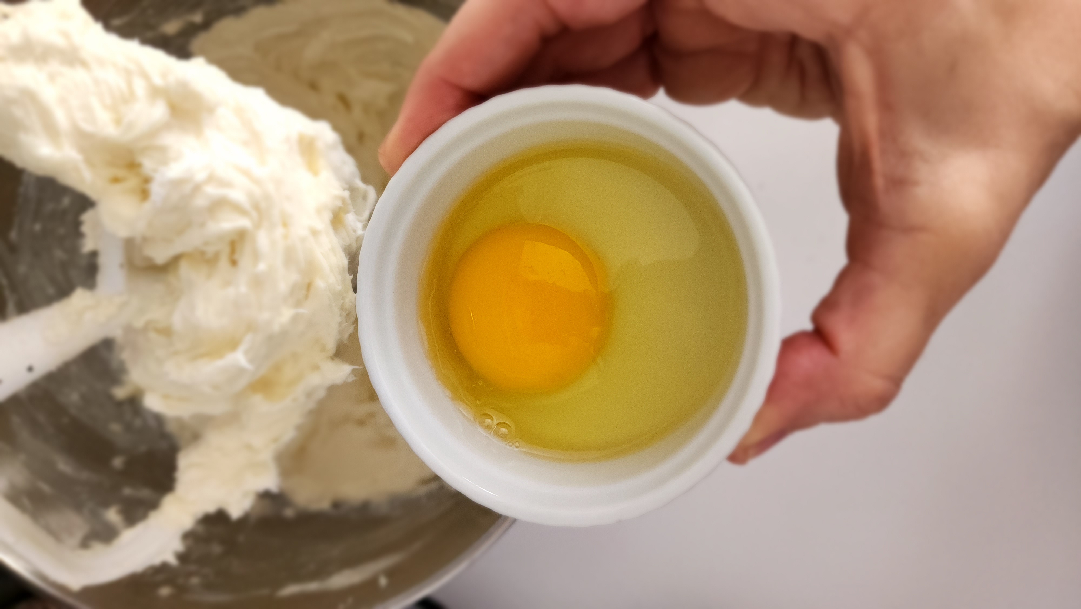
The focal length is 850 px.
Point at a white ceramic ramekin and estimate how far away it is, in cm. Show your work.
Position in the image: (408, 342)
Edge pixels: (486, 102), (606, 520)
Size in pixels = sqrt((606 - 486)**2 + (520 - 102)**2) = 435 px
Real size ~ 8.5 cm
Distance from the camera = focal length * real size / size in pixels = 850 * 8.5 / 435 = 16.6 cm
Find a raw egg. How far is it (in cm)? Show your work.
Position in the image: (585, 300)
Edge pixels: (429, 352), (737, 248)
Size in pixels = sqrt((737 - 429)**2 + (352 - 248)**2) = 325 px
Real size ~ 7.2 cm
Distance from the camera = focal length * real size / size in pixels = 850 * 7.2 / 325 = 18.8 cm
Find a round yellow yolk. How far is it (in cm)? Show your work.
Position in the image: (528, 308)
Edge pixels: (513, 224), (545, 391)
Size in pixels = sqrt((545 - 513)**2 + (391 - 224)**2) = 170 px
Real size ~ 3.8 cm
Distance from the camera = focal length * real size / size in pixels = 850 * 3.8 / 170 = 19.0 cm
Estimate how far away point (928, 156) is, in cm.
20.0
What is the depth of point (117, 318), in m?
0.243
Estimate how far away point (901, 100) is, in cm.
20.5
